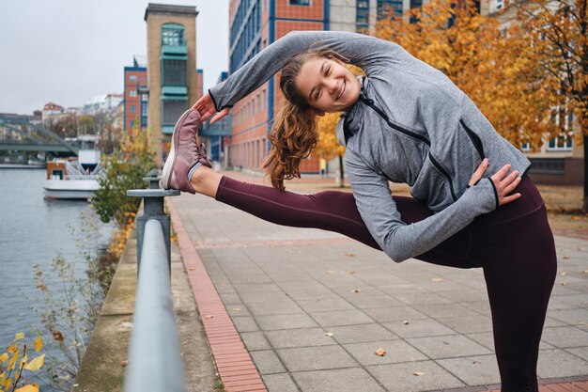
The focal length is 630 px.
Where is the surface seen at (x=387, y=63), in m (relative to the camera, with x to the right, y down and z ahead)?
(0.39, -0.55, 2.60)

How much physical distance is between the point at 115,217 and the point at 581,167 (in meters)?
20.4

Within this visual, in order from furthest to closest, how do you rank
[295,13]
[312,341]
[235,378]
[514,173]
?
[295,13] → [312,341] → [235,378] → [514,173]

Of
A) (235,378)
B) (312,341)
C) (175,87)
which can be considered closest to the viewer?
(235,378)

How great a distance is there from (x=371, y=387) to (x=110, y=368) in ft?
4.81

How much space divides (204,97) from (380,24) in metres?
17.7

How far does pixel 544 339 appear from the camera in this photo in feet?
14.8

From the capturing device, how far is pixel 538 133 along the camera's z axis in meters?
14.0

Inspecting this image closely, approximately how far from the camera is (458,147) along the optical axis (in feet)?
7.55

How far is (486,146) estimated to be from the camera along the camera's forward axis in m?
2.35

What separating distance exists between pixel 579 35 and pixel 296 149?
13.0 meters

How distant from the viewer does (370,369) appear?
152 inches

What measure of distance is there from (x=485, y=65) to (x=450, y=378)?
1266cm

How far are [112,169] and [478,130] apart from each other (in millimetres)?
14072

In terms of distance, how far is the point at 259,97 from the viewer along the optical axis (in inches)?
1927

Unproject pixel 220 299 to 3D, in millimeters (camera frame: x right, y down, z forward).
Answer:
(-682, 956, 5805)

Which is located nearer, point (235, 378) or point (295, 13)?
point (235, 378)

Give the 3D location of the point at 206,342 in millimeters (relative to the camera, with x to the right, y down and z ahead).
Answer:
(-610, 1017, 4355)

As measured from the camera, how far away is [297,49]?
257 cm

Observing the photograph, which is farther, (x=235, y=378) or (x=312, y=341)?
(x=312, y=341)

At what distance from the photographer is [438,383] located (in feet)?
11.9

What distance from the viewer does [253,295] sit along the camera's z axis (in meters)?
6.14

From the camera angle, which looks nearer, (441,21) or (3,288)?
(3,288)
